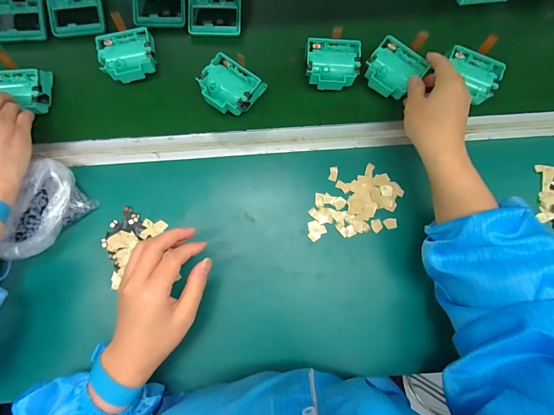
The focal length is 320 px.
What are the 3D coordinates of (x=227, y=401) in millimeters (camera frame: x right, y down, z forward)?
(-45, 174, 284)

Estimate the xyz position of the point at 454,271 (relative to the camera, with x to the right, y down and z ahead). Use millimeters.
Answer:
(186, 68, 348)

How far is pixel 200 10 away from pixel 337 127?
29.3cm

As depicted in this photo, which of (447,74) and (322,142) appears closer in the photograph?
(447,74)

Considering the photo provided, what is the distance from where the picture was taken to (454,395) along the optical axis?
32.8 cm

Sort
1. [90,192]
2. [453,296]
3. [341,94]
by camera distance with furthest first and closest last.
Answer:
[341,94], [90,192], [453,296]

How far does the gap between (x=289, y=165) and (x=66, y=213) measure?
30.3 cm

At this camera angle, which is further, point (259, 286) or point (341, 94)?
point (341, 94)

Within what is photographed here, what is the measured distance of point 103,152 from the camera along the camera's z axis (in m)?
0.436

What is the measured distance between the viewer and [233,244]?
0.432 metres

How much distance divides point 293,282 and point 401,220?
0.549 ft

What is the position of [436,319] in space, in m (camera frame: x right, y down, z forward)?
(0.201, 0.142, 0.418)

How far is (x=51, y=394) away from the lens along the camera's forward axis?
1.032 ft

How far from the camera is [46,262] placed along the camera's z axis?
1.307 feet

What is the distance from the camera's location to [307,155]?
0.456 metres

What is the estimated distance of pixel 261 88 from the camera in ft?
1.491

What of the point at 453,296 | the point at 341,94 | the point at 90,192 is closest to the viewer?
the point at 453,296

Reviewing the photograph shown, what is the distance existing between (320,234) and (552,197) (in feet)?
1.047

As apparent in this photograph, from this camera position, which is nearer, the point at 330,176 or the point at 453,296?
the point at 453,296

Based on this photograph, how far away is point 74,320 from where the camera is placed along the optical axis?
0.417 metres

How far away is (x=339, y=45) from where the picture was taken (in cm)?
45.2

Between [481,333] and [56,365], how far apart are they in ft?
1.699

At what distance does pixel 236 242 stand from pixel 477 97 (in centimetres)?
38.1
